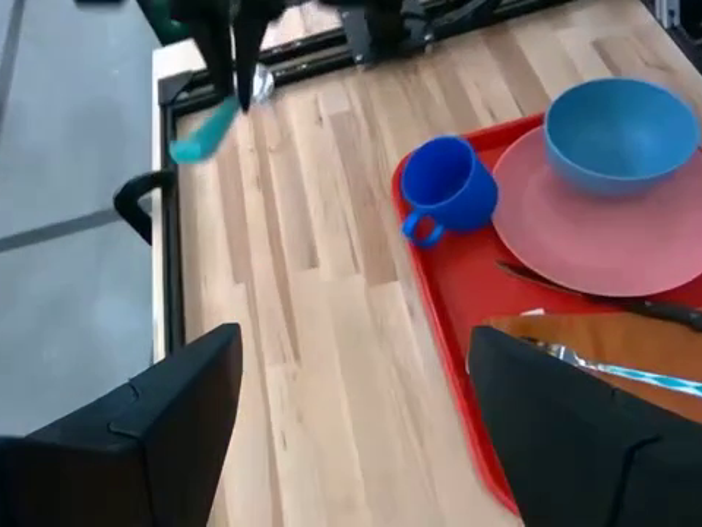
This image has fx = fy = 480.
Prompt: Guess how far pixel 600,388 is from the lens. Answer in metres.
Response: roughly 0.077 metres

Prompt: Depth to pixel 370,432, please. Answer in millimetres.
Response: roughly 502 millimetres

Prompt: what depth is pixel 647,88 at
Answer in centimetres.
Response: roughly 55.3 centimetres

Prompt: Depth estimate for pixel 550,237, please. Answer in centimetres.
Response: roughly 56.5 centimetres

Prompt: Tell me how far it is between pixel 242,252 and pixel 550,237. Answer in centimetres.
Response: roughly 38.3 centimetres

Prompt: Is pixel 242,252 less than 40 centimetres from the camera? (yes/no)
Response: no

